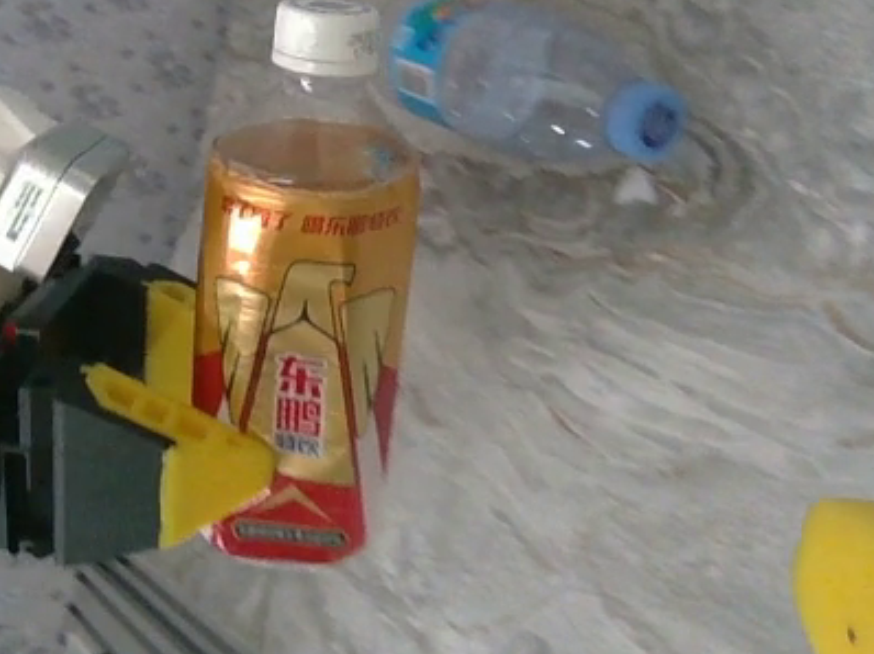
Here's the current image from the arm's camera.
Prompt: In top-left-origin pixel coordinates, is the y of the white cap at x=326, y=36 minus the y of the bottle at x=310, y=183 negative or positive?
Options: positive | negative
Response: negative

Prompt: Scanning the photo bottom row first and moving up, which gets encountered earlier, the white cap at x=326, y=36 or the bottle at x=310, y=183?
Options: the white cap | the bottle
Response: the bottle

